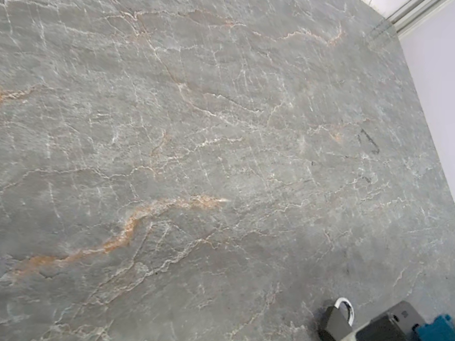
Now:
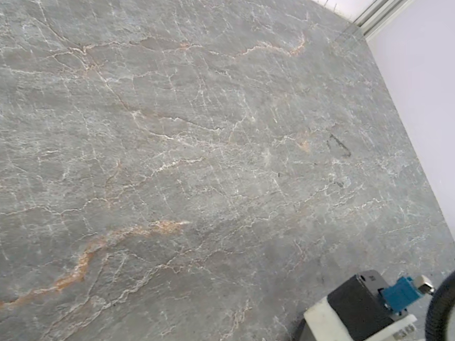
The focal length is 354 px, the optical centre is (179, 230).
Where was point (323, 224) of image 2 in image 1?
[350, 217]
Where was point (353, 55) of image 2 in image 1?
[385, 52]
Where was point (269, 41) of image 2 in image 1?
[308, 28]
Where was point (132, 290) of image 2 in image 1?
[173, 261]
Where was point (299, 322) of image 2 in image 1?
[325, 309]
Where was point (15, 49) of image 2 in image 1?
[70, 6]
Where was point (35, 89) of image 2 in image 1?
[88, 50]
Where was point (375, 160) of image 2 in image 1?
[401, 160]
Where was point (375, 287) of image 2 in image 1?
moved
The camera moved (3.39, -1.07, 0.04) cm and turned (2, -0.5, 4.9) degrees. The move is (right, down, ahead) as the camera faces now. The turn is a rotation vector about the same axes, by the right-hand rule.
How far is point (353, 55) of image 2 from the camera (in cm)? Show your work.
Same point in image 1: (385, 52)
Lens distortion: small, but non-square pixels can throw off triangulation
Depth ≈ 62.3 cm
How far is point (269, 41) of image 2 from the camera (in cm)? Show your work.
Same point in image 1: (308, 28)
Lens distortion: small, but non-square pixels can throw off triangulation
Depth ≈ 48.7 cm
